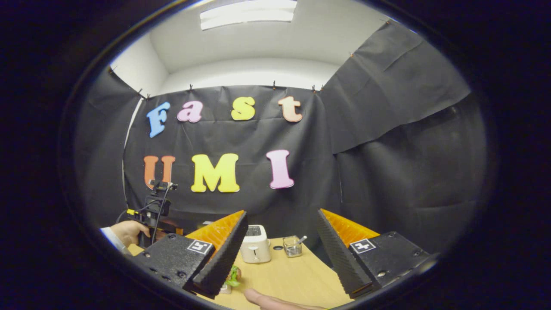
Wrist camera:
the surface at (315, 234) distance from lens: 90.5 centimeters.
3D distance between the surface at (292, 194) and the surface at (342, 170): 43.9 centimeters.
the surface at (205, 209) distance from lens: 82.2 centimeters.
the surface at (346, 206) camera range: 89.9 centimeters.
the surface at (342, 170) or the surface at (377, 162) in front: The surface at (377, 162).
